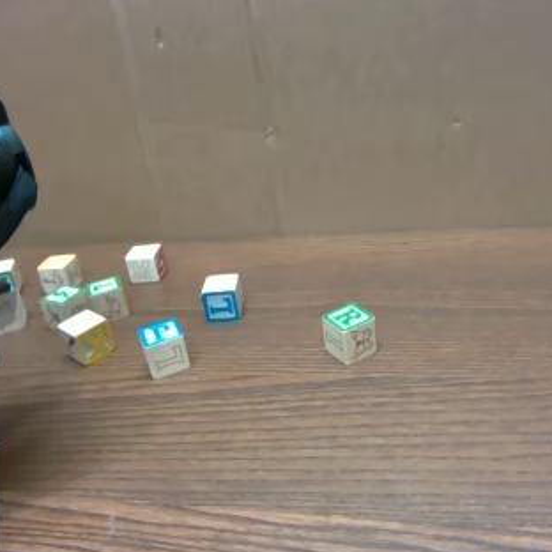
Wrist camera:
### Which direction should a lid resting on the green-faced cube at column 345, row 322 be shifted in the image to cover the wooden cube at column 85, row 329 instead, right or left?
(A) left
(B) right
A

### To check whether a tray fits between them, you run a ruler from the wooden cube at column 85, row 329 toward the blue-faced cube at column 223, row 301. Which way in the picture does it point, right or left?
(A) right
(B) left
A

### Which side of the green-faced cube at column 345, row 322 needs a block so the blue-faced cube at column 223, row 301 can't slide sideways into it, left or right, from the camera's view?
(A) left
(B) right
A

